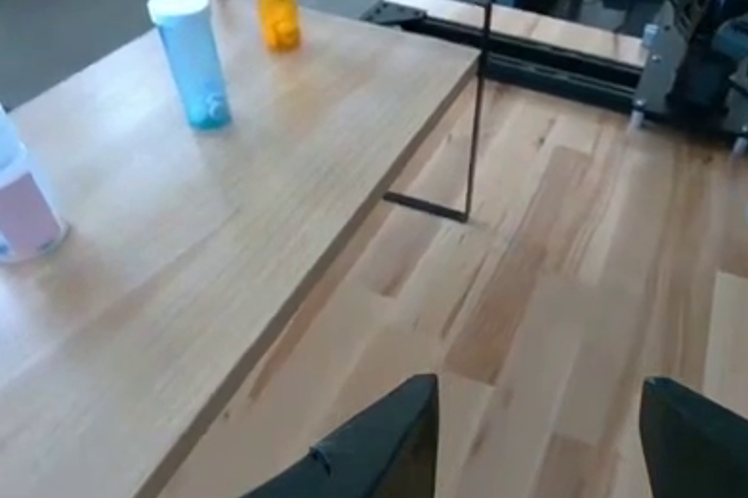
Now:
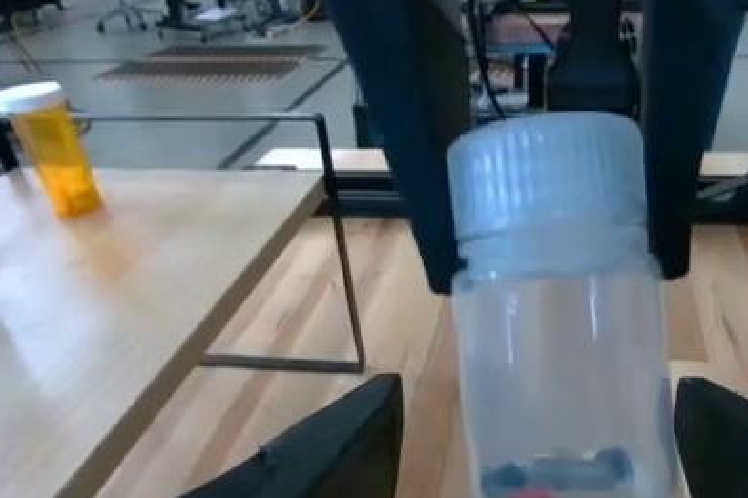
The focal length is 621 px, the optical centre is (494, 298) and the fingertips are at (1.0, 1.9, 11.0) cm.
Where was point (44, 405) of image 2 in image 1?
[282, 213]
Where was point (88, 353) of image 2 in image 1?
[310, 177]
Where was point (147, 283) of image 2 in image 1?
[343, 127]
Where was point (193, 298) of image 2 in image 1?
[379, 150]
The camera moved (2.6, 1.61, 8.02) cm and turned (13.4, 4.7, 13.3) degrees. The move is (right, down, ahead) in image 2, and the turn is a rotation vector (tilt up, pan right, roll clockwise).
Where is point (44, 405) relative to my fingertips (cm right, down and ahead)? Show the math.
In image 1: (282, 213)
Lens distortion: small
With the camera's turn undone = (282, 213) rotated by (-13.4, -4.7, -13.3) degrees = (225, 417)
Parallax in x = 225 − 44 = 181 px
Pixels from centre = 225 − 494 = -269 px
Depth = (focal length × move right − pixels from centre × move ahead) ÷ parallax = (621 × 2.6 − (-269) × 8.02) ÷ 181 = (1614.6 − (-2157.38)) ÷ 181 = 3771.98 ÷ 181 = 20.8 cm
Right of the camera ≈ -15.3 cm
Down from the camera ≈ 3.6 cm
From the fingertips = (right, down, depth) − fingertips = (-15.3, 3.6, 20.8) − (1.0, 1.9, 11.0) = (-16.3, 1.7, 9.8) cm
Between the fingers? no
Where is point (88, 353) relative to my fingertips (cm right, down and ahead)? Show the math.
In image 1: (310, 177)
Lens distortion: small
With the camera's turn undone = (310, 177) rotated by (-13.4, -4.7, -13.3) degrees = (249, 373)
Parallax in x = 249 − 88 = 161 px
Pixels from centre = 249 − 494 = -245 px
Depth = (focal length × move right − pixels from centre × move ahead) ÷ parallax = (621 × 2.6 − (-245) × 8.02) ÷ 161 = (1614.6 − (-1964.9)) ÷ 161 = 3579.5 ÷ 161 = 22.2 cm
Right of the camera ≈ -14.7 cm
Down from the camera ≈ 2.0 cm
From the fingertips = (right, down, depth) − fingertips = (-14.7, 2.0, 22.2) − (1.0, 1.9, 11.0) = (-15.7, 0.1, 11.2) cm
Between the fingers? no
